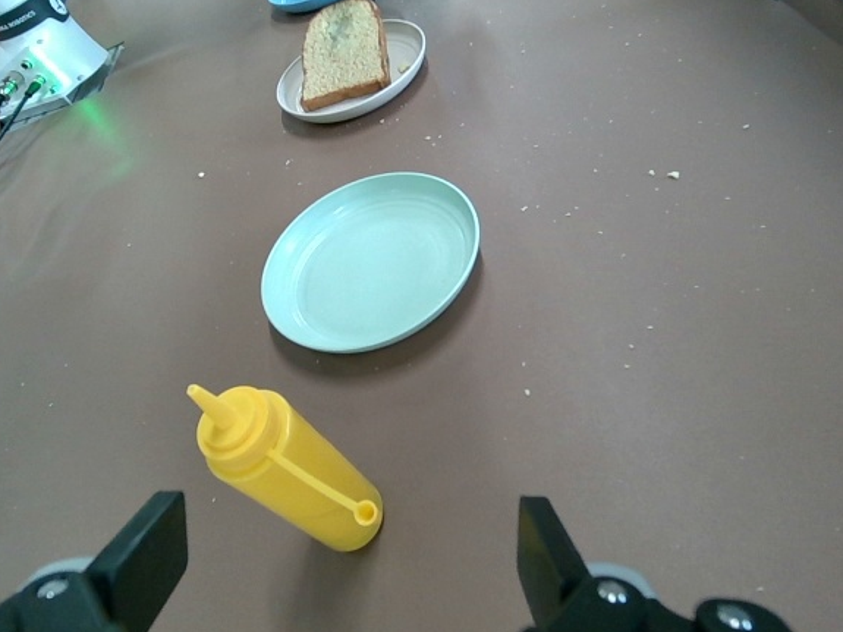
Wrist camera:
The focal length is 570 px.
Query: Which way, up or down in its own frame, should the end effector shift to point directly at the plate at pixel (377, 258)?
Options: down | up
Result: up
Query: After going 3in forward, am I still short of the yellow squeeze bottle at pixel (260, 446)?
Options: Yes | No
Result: Yes
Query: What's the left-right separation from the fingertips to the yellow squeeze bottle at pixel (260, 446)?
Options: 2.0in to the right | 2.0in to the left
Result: 2.0in to the left
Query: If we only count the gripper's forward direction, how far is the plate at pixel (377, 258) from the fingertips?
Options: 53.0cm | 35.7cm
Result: 35.7cm
